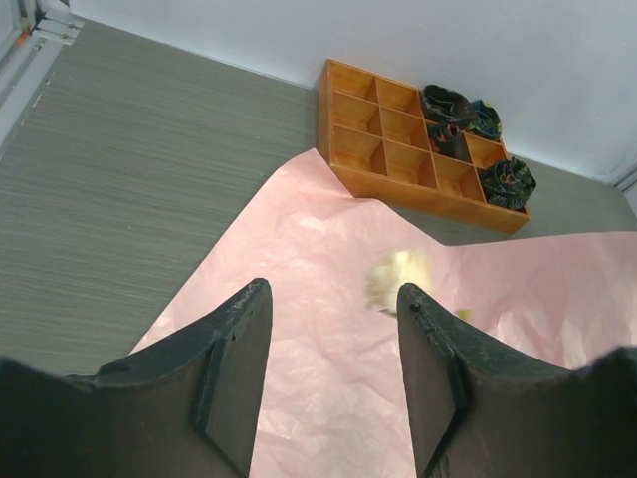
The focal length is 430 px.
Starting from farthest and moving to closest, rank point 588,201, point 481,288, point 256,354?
point 588,201 → point 481,288 → point 256,354

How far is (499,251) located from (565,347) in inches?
5.83

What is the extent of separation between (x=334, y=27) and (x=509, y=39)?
0.956 ft

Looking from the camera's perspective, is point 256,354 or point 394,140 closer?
point 256,354

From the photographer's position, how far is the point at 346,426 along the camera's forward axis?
422 mm

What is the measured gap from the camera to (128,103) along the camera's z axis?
1.894 feet

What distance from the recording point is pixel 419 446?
4.14 inches

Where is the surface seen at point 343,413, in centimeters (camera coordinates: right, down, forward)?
(2.6, 17.5, 42.8)

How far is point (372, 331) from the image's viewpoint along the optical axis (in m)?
0.497

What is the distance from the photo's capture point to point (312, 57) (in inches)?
28.42

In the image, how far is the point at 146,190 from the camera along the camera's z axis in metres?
0.507

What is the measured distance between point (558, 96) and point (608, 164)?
253mm

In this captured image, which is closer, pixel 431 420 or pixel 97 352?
pixel 431 420

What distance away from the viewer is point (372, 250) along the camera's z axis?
57.1 centimetres

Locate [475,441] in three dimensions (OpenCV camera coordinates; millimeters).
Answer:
(24, 31, 63)

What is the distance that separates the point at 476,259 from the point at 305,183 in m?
0.254

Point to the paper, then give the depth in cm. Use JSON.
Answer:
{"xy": [316, 239], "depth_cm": 54.9}

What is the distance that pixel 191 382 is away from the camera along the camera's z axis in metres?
0.071
